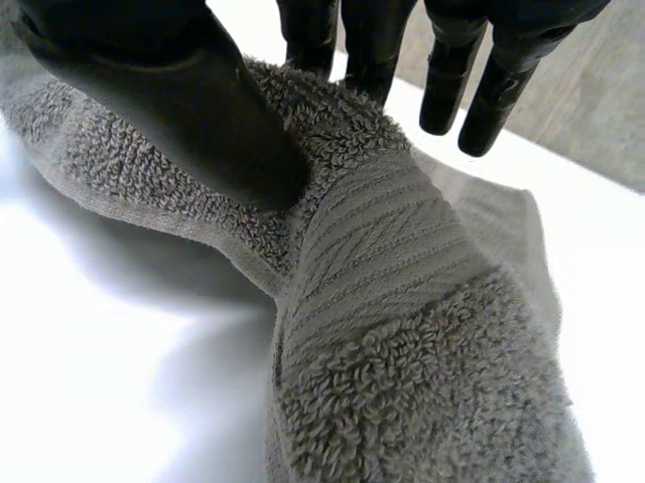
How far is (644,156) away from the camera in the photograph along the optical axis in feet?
1.846

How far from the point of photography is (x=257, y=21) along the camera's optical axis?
2.668 feet

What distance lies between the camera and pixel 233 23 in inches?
30.84

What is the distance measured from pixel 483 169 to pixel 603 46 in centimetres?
26.4

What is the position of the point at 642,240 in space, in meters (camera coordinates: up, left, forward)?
(-0.003, -0.377, 0.458)

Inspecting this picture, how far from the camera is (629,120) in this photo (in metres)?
0.566

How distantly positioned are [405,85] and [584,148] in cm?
33.1

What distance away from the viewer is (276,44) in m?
0.756

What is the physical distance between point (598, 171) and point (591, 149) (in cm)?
3.6

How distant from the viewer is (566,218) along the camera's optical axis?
474 mm

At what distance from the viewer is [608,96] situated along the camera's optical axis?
22.75 inches

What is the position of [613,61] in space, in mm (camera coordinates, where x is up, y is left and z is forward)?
(254, -423, 566)

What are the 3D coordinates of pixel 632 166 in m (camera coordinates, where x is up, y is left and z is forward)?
(0.105, -0.458, 0.575)

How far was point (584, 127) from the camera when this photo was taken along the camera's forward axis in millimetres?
607

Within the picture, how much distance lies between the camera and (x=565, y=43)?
601 mm
